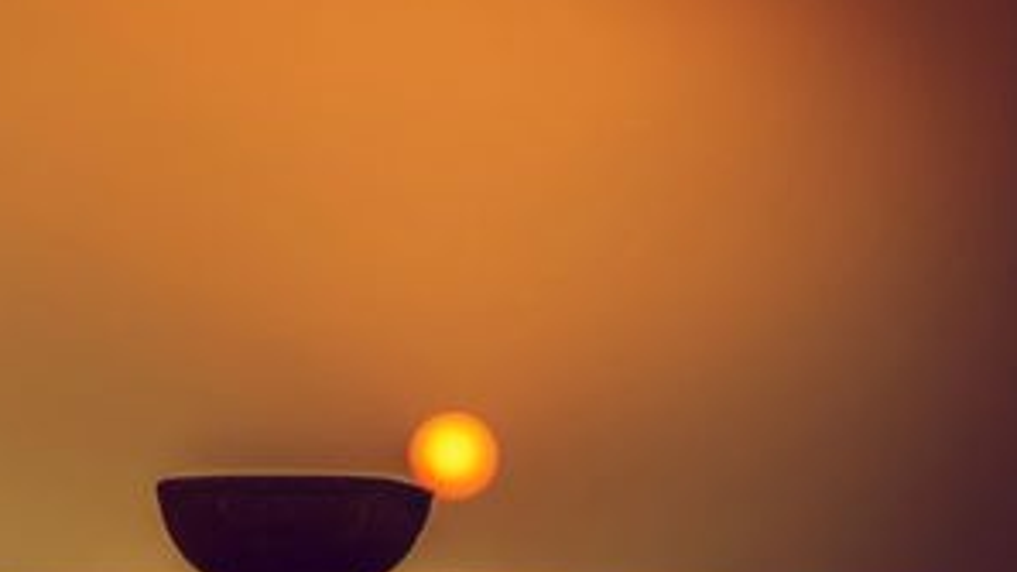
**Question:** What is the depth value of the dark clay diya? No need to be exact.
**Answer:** around 1047 millimetres

